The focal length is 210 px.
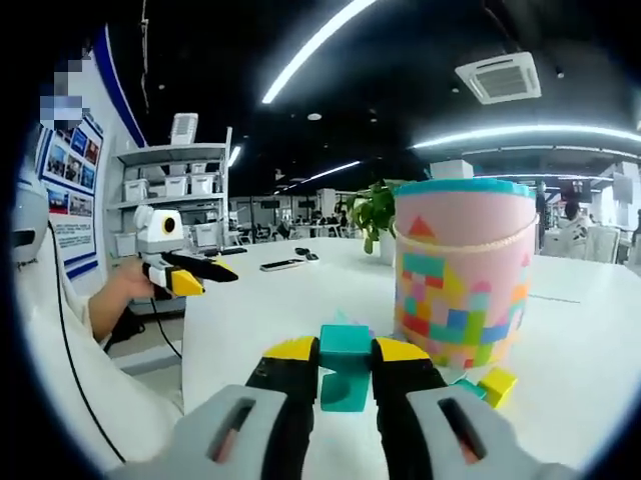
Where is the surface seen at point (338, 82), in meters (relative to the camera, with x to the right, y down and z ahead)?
(-0.001, -2.098, 2.125)

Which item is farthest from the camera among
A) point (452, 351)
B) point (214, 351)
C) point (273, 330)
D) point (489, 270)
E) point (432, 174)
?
point (432, 174)

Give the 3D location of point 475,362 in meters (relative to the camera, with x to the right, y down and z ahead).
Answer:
(0.153, 0.132, 0.172)

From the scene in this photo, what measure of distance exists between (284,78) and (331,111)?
48.77 inches

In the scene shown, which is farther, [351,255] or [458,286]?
[351,255]

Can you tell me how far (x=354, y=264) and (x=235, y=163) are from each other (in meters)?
5.01

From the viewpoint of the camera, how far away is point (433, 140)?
3538 mm

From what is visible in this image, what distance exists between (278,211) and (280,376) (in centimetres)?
635.2

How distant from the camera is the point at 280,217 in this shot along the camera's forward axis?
20.102 feet

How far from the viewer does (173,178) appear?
1.68m

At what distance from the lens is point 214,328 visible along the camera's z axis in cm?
28.7

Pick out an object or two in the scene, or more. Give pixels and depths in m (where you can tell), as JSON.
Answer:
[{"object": "yellow block", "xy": [498, 385]}, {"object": "pink-and-teal toy tub", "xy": [461, 269], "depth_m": 0.172}, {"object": "potted plant", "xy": [376, 210], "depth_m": 0.618}, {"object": "teal block", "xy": [346, 369], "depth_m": 0.099}]

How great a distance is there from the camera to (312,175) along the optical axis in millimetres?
5512

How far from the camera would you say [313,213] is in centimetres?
601.0

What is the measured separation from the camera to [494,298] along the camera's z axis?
0.16 metres

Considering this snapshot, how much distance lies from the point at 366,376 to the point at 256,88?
10.295 feet

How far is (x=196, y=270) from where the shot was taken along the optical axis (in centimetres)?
26.3

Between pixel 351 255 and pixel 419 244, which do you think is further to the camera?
pixel 351 255
